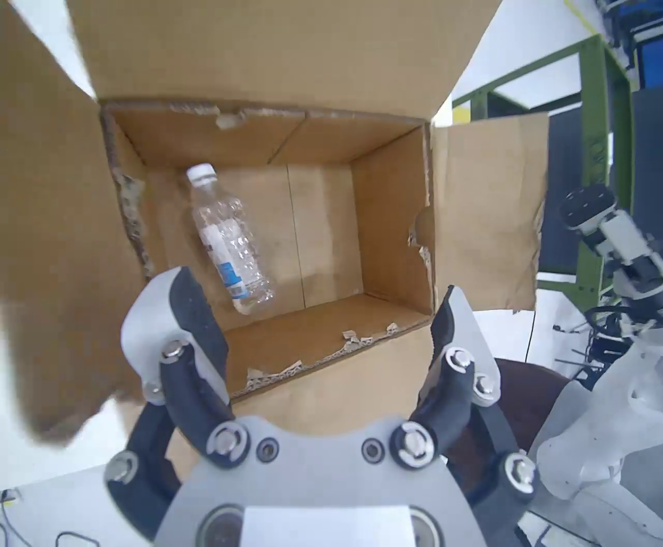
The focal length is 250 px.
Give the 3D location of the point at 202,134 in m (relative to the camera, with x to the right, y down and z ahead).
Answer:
(-0.111, -0.130, 0.223)

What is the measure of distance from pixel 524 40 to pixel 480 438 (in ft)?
9.01

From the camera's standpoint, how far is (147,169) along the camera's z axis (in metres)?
0.27

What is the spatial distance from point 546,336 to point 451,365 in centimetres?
298.6

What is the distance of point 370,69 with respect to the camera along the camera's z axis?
20.0 cm

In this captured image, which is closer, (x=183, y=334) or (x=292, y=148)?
(x=183, y=334)

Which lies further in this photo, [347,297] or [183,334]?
[347,297]

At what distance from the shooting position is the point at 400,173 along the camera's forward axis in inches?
12.48

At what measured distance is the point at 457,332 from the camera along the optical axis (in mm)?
98

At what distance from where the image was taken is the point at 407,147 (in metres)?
0.30

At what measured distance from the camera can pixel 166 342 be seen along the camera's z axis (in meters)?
0.09

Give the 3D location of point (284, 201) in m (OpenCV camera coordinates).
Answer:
(-0.056, -0.112, 0.371)

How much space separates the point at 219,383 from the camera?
0.284ft

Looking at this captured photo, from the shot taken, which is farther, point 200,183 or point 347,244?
point 347,244

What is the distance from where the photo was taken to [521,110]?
0.90 meters

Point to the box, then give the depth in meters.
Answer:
(385,217), 0.362 meters

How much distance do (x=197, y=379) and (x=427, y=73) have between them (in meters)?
0.30

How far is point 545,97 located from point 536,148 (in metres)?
2.29
